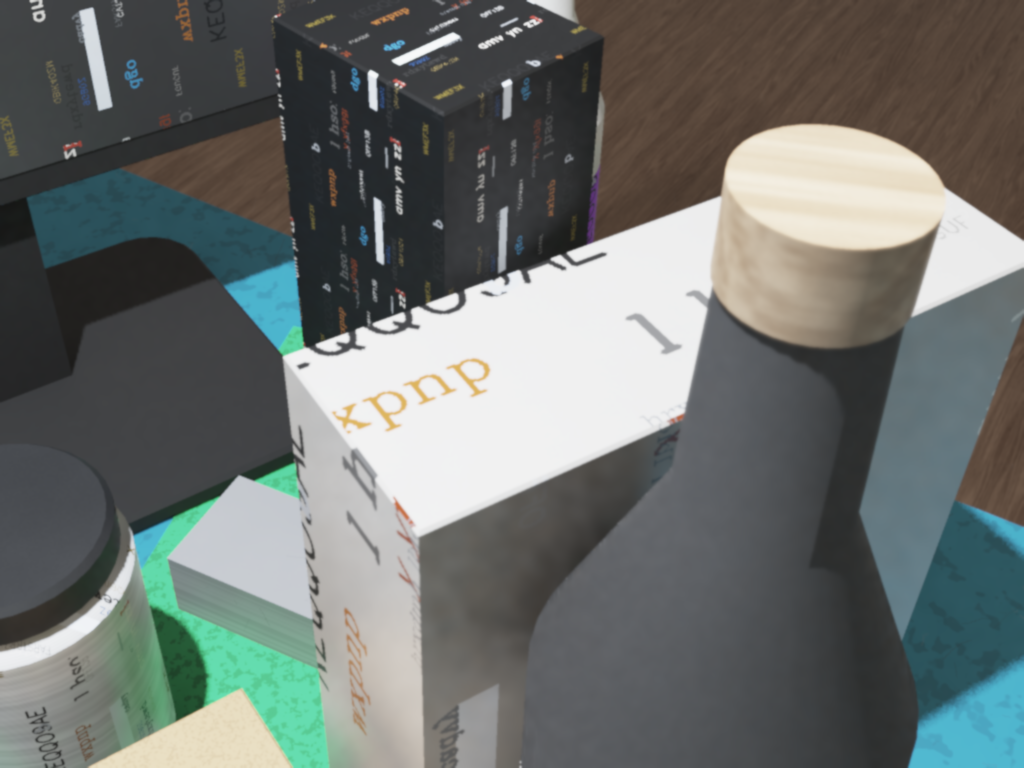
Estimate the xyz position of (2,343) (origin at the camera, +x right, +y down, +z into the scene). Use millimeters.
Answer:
(-208, -17, 548)

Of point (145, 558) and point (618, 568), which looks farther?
point (145, 558)

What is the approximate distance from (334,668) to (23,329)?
0.27m

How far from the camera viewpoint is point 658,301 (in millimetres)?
308

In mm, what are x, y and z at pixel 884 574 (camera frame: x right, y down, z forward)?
(108, 55, 390)

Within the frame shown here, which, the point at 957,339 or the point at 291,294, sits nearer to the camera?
the point at 957,339

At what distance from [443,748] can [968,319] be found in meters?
0.16

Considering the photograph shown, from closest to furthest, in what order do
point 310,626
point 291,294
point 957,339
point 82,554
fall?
point 957,339 → point 82,554 → point 310,626 → point 291,294

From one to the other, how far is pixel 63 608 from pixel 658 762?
0.20 metres

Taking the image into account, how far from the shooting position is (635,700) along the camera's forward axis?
0.764ft

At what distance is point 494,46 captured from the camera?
0.39 meters

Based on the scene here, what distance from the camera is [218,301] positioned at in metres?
0.62

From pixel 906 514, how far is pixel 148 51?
0.32m

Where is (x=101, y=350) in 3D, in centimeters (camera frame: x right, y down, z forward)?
(-18.0, -1.5, 59.1)

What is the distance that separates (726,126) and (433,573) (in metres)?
2.23

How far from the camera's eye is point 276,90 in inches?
21.39

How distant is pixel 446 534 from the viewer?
259 millimetres

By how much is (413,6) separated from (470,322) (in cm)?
15.2

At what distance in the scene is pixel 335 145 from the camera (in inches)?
16.22

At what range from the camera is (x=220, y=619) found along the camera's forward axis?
49.2cm

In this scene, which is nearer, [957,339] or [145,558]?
[957,339]

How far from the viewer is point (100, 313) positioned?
60.9 centimetres

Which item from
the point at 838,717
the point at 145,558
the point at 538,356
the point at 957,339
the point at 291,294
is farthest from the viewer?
the point at 291,294
